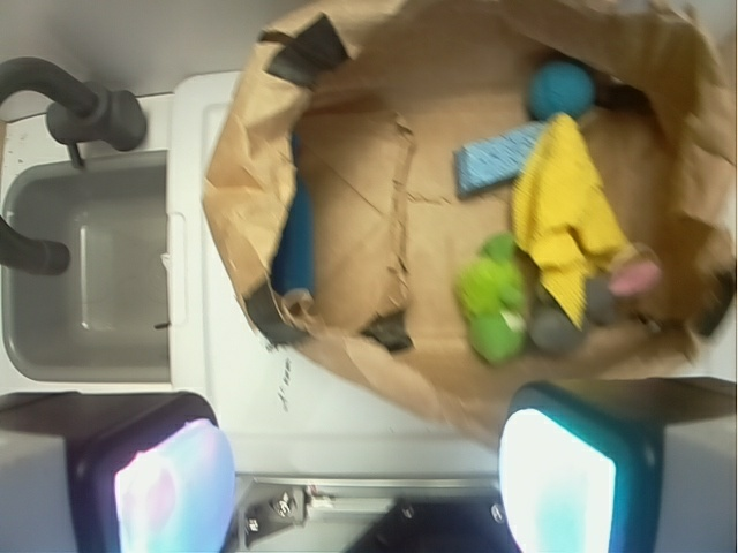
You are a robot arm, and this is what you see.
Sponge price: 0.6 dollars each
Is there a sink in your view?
Yes, on the left.

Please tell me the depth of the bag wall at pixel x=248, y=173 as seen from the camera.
6.6 inches

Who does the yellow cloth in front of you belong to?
I can't tell from the photo.

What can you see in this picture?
I see an open brown paper bag or liner holding a yellow cloth, a blue sponge and other colourful items, next to a grey sink, with my two glowing gripper fingers at the bottom.

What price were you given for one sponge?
0.6 dollars

